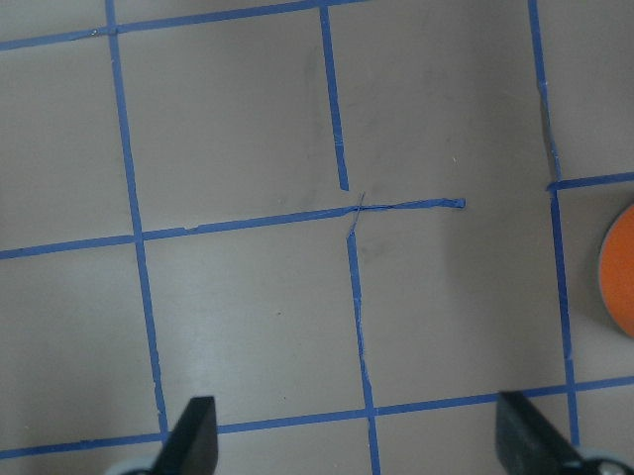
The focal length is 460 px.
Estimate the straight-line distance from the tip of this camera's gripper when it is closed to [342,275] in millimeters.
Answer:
375

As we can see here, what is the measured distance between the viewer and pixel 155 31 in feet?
1.709

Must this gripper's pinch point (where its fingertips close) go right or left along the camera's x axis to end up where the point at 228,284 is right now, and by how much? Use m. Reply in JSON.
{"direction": "left", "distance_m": 0.117}

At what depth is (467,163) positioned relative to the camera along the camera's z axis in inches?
20.78

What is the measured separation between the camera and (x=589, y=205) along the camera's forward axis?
1.737 ft

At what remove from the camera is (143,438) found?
1.792ft

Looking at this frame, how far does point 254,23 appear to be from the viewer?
0.520 metres

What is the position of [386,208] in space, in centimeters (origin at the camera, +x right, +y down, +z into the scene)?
(7.9, -3.6, 53.1)

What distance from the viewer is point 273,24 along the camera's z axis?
1.706 feet

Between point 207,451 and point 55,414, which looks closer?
point 207,451

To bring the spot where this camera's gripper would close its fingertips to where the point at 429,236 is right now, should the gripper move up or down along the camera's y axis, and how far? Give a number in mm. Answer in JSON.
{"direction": "up", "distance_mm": 61}

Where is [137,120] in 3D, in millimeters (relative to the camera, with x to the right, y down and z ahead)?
(-207, -136, 526)

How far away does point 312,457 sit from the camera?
0.547 m

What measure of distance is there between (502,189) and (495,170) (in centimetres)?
2.3

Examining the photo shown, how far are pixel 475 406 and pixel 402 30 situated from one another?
445mm

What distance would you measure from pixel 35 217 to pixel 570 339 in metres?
0.641

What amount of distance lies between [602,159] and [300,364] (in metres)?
0.422

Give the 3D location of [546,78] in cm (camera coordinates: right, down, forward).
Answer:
(25.9, -18.3, 52.2)

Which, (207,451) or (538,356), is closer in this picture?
(207,451)

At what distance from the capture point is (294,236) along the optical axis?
53.3cm

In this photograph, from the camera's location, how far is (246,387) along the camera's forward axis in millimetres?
543

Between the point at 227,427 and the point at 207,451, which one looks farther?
the point at 227,427

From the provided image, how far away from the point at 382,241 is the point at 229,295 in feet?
0.620

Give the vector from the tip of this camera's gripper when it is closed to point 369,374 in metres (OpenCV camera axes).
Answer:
(0.049, 0.102, 0.381)

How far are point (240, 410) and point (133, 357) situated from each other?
0.140m
